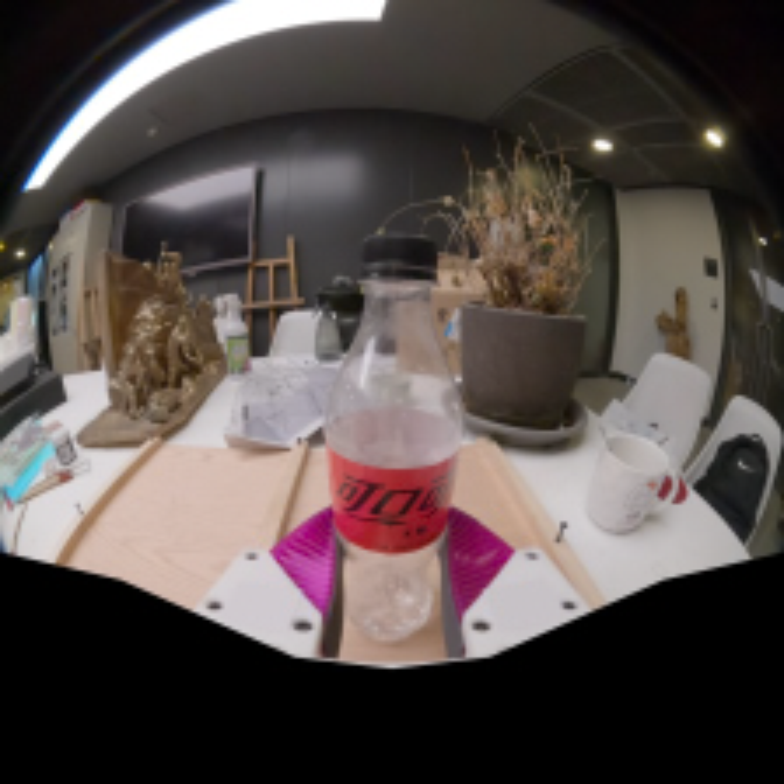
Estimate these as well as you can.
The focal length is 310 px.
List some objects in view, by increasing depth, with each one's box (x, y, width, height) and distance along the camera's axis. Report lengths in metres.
- white mug: [588, 434, 98, 98], 0.212 m
- wooden tray: [56, 441, 546, 221], 0.254 m
- gray plant pot: [462, 304, 122, 126], 0.408 m
- clear plastic packaging: [224, 357, 112, 91], 0.565 m
- flat screen television: [122, 168, 134, 105], 1.828 m
- wooden easel: [242, 238, 62, 108], 2.202 m

